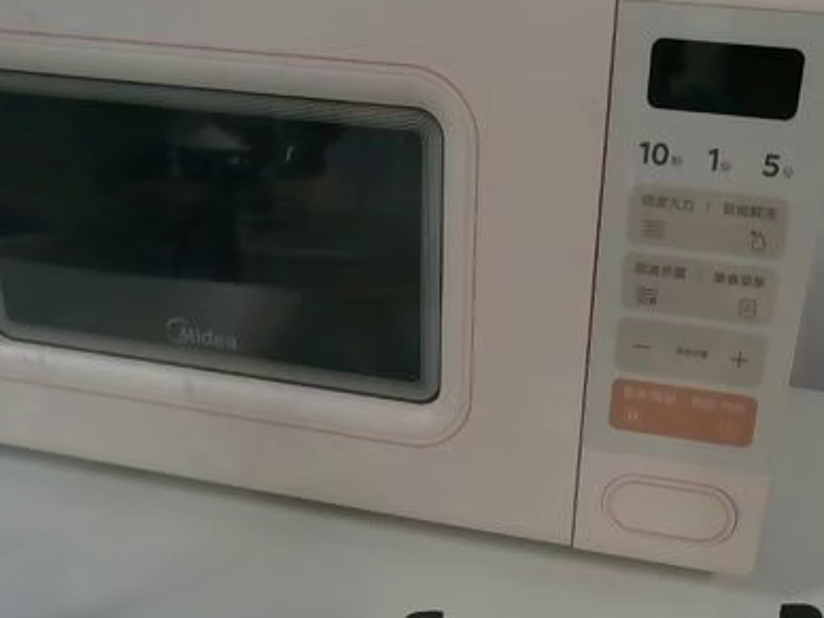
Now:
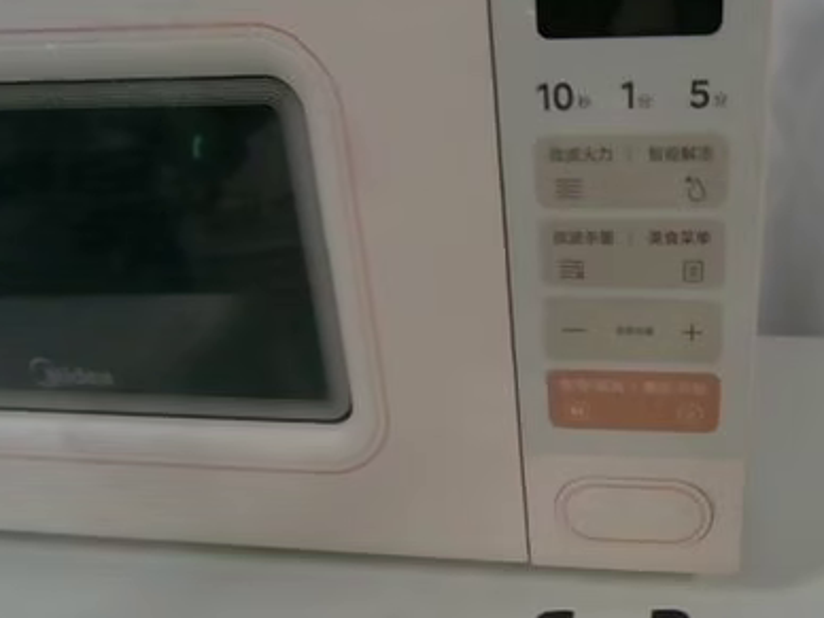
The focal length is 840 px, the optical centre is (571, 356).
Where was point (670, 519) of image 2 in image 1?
[699, 520]
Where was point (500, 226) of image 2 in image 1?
[592, 252]
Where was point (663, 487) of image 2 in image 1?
[697, 491]
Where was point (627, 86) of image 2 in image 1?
[713, 152]
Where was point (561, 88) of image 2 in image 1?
[660, 147]
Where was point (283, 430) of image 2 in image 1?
[377, 404]
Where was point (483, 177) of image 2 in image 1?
[584, 211]
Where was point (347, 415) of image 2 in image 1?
[434, 397]
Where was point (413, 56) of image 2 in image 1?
[542, 107]
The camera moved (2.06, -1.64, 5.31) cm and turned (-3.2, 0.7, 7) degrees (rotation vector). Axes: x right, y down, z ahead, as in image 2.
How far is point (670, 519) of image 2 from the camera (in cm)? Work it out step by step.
In image 1: (699, 520)
Lens distortion: small
Without the rotation = (699, 520) rotated by (3.2, -0.7, -7) degrees = (703, 456)
Shift in y = 456 − 519 = -63 px
Pixels from centre = 456 − 356 = 100 px
Depth = (focal length × move down − pixels from centre × move ahead) ÷ shift = (840 × (-1.64) − 100 × 5.31) ÷ (-63) = (-1377.6 − 531) ÷ (-63) = -1908.6 ÷ (-63) = 30.3 cm
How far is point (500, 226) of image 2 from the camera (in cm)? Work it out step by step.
In image 1: (592, 252)
Lens distortion: small
Without the rotation = (592, 252) rotated by (3.2, -0.7, -7) degrees = (566, 203)
Shift in x = 566 − 500 = 66 px
Pixels from centre = 566 − 571 = -5 px
Depth = (focal length × move right − pixels from centre × move ahead) ÷ shift = (840 × 2.06 − (-5) × 5.31) ÷ 66 = (1730.4 − (-26.55)) ÷ 66 = 1756.95 ÷ 66 = 26.6 cm
